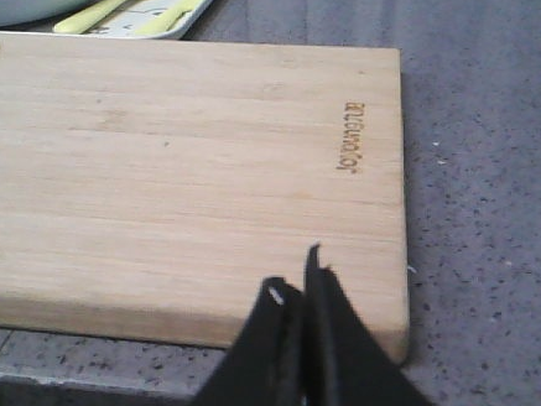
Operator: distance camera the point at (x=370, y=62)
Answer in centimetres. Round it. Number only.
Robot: 36
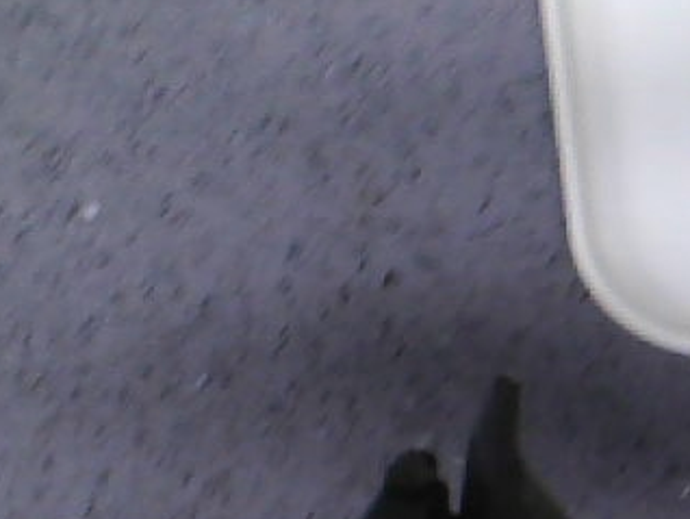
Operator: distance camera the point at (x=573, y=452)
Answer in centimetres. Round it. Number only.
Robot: 26
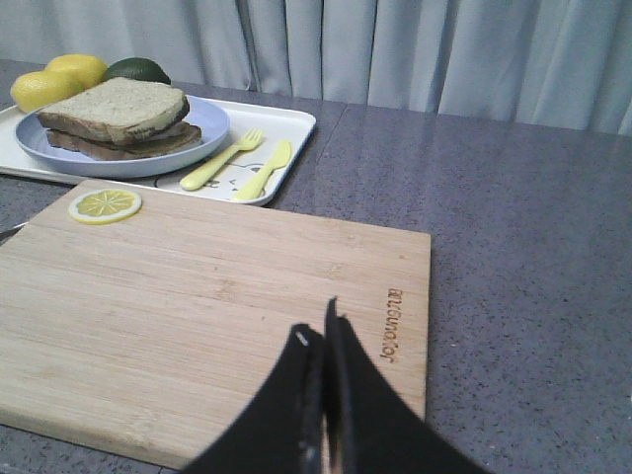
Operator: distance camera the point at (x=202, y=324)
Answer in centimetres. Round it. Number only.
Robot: 32
